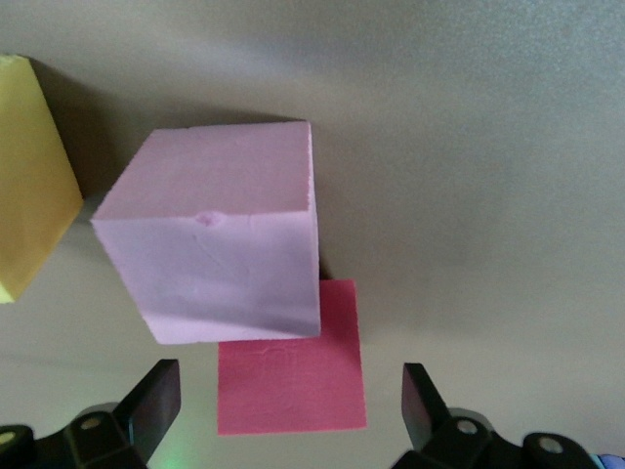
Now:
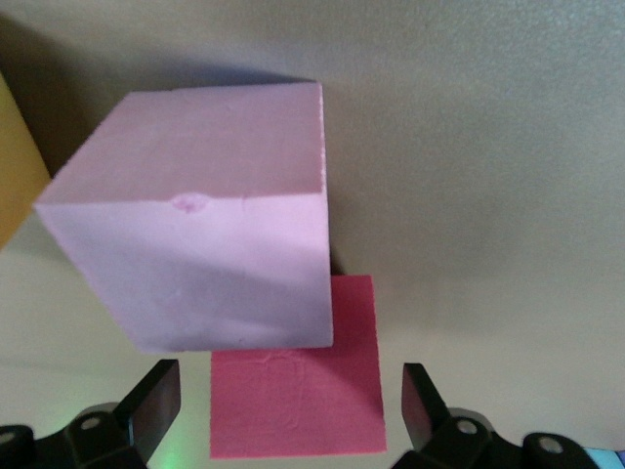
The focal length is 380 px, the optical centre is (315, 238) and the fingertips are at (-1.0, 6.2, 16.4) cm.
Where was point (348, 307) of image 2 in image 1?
[334, 305]
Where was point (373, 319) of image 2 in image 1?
[355, 316]
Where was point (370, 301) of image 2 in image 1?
[353, 301]
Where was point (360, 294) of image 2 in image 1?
[345, 295]
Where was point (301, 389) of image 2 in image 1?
[295, 376]
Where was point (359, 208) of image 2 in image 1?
[344, 223]
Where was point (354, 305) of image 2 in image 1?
[339, 304]
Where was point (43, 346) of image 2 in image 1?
[62, 345]
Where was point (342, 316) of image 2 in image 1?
[328, 313]
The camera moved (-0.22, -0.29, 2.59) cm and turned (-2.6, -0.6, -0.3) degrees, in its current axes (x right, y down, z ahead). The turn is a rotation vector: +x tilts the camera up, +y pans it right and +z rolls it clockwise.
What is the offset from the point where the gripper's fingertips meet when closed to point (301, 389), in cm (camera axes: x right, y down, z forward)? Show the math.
Match in image 1: (295, 376)
Lens distortion: small
With the camera's turn undone = (295, 376) rotated by (2.6, 0.6, 0.3) degrees = (299, 357)
Parallax in y = 357 - 389 = -32 px
Pixels from centre = 357 - 238 = 119 px
Depth = (focal length * move down - pixels from centre * move ahead) / parallax = (380 * (-0.29) - 119 * 2.59) / (-32) = (-110.2 - 308.21) / (-32) = -418.41 / (-32) = 13.1 cm
Right of the camera = (x - centre x) * depth / focal length = (301 - 315) * 13.1 / 380 = -0.5 cm
Down from the camera = (y - centre y) * depth / focal length = (389 - 238) * 13.1 / 380 = 5.2 cm
From the fingertips = (right, down, depth) - fingertips = (-0.5, 5.2, 13.1) - (-1.0, 6.2, 16.4) = (0.5, -1.0, -3.3) cm
Would the fingertips close on that exact spot? maybe
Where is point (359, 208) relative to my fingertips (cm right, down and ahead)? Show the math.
Match in image 1: (344, 223)
Lens distortion: small
With the camera's turn undone = (344, 223) rotated by (2.6, 0.6, 0.3) degrees = (348, 206)
Parallax in x = 348 - 359 = -11 px
Pixels from centre = 348 - 315 = 33 px
Depth = (focal length * move right - pixels from centre * move ahead) / parallax = (380 * (-0.22) - 33 * 2.59) / (-11) = (-83.6 - 85.47) / (-11) = -169.07 / (-11) = 15.4 cm
Right of the camera = (x - centre x) * depth / focal length = (359 - 315) * 15.4 / 380 = 1.8 cm
Down from the camera = (y - centre y) * depth / focal length = (208 - 238) * 15.4 / 380 = -1.2 cm
From the fingertips = (right, down, depth) - fingertips = (1.8, -1.2, 15.4) - (-1.0, 6.2, 16.4) = (2.8, -7.4, -1.0) cm
Would the fingertips close on that exact spot? no
